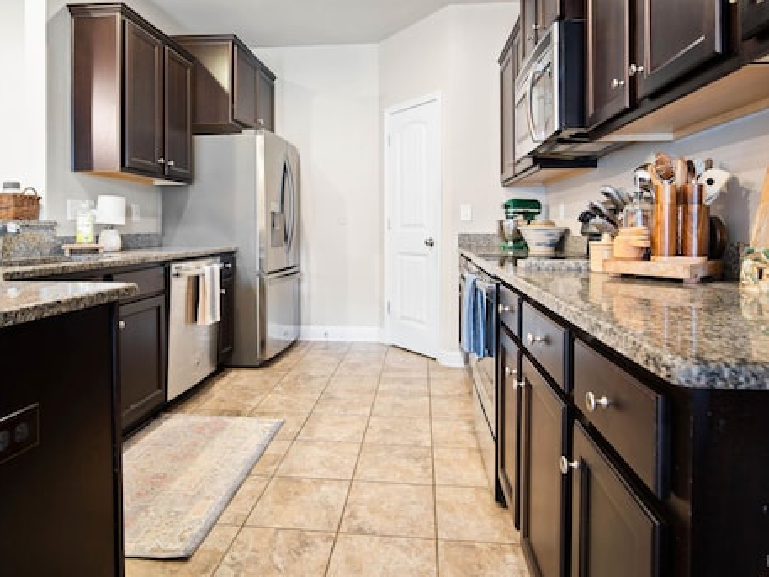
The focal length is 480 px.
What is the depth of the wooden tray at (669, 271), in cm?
127.1
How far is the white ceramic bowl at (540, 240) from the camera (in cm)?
225.6
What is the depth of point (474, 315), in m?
1.98
